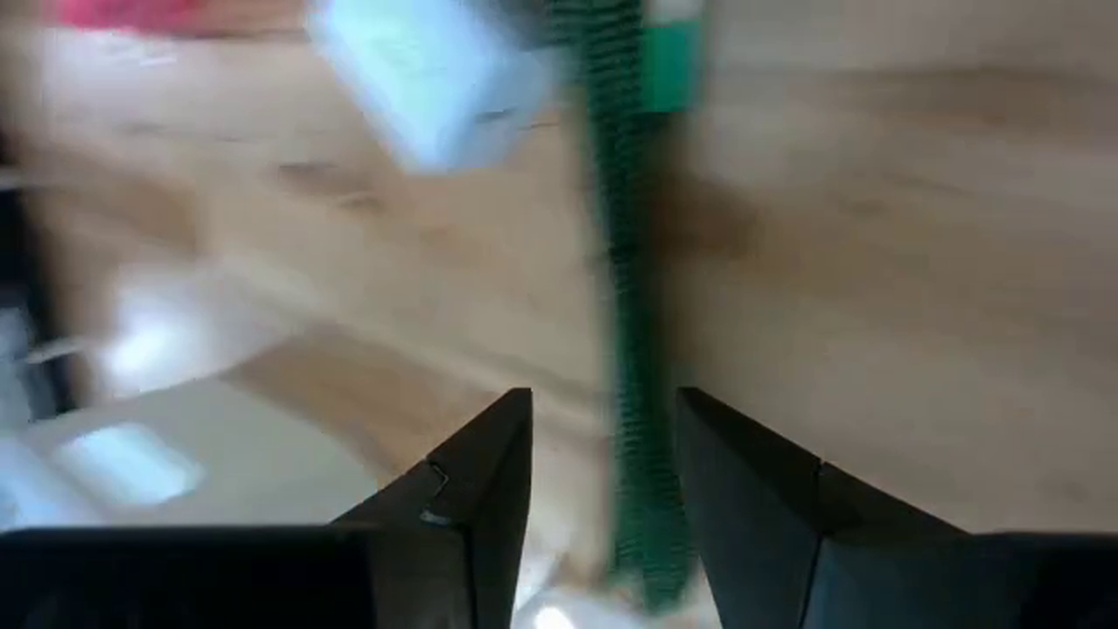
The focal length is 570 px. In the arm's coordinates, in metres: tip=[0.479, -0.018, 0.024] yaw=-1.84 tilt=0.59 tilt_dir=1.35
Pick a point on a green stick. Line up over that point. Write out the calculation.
Green stick: pixel (622, 332)
Where the gripper would land: (684, 355)
Error right in the picture ≈ -0.013 m
Error up in the picture ≈ 0.005 m
Picture right, in the arm's axes = (cos(yaw), sin(yaw)) = (cos(-1.84), sin(-1.84)) = (-0.266, -0.964)
Picture up, in the arm's axes = (-sin(yaw), cos(yaw)) = (0.964, -0.266)
Move = error right × picture right + error up × picture up = -0.013 × (-0.266, -0.964) + 0.005 × (0.964, -0.266) = (0.008, 0.011) m
Target = tip + move = (0.479, -0.018) + (0.008, 0.011) = (0.487, -0.007) m
Length of the move = √(0.008² + 0.011²) = 0.014 m
Lined up before moving (within 0.02 m)? 0.014 < 0.02, so yes
